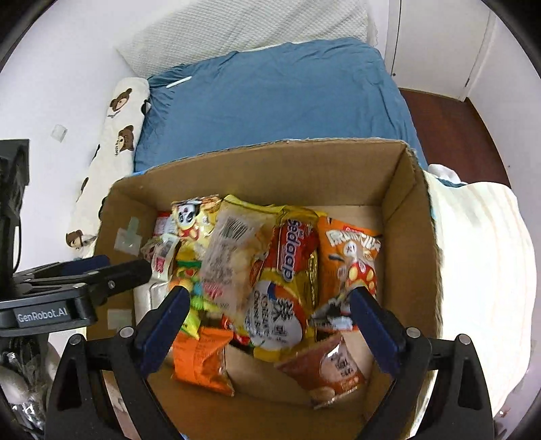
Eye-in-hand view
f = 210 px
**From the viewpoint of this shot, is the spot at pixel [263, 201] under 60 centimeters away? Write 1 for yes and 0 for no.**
1

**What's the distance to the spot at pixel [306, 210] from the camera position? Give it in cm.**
roughly 19.4 centimeters

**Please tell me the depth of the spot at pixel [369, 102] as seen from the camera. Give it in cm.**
roughly 60.2 centimeters

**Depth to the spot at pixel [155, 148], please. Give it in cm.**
roughly 82.1 centimeters

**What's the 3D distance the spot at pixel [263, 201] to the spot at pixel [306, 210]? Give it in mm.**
roughly 52 millimeters

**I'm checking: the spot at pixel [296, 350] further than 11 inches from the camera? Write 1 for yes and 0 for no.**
0

